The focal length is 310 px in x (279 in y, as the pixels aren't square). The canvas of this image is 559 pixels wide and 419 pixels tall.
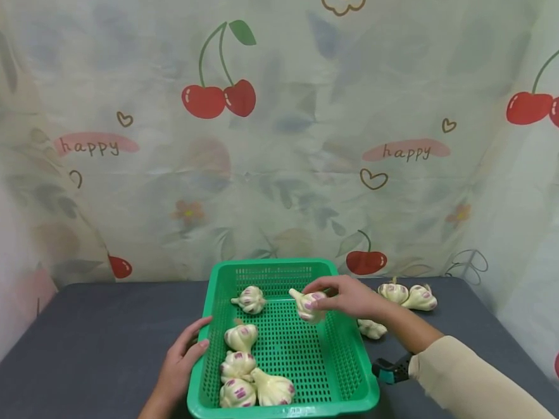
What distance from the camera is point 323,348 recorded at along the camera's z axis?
1.987 ft

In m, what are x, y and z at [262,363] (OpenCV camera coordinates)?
(-0.031, 0.320, 0.582)

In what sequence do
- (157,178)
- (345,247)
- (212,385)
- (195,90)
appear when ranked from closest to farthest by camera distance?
1. (212,385)
2. (195,90)
3. (157,178)
4. (345,247)

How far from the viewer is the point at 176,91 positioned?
0.57 meters

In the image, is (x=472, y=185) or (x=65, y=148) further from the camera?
(x=472, y=185)

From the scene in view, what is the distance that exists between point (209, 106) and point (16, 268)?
0.49 meters

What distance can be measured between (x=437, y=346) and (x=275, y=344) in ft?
1.07

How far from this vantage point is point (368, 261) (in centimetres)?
79.5

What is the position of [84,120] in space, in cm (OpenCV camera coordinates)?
(-35.3, -17.9, 57.3)

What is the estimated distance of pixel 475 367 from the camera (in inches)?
14.09

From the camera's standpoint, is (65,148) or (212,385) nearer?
(212,385)

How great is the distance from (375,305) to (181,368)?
11.97 inches

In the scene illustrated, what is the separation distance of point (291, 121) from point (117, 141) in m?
0.33

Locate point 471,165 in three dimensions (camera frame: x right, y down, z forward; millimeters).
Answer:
(401, -101, 660)

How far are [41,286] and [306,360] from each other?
605mm

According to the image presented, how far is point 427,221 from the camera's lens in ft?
2.35

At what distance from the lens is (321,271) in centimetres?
69.1

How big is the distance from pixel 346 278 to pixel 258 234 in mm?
304

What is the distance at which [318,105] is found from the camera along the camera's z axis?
0.61 m

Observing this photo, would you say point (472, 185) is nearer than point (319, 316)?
No

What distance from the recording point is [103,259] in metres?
0.81

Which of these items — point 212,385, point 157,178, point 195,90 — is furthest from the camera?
point 157,178

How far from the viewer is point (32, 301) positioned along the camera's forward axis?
0.65m
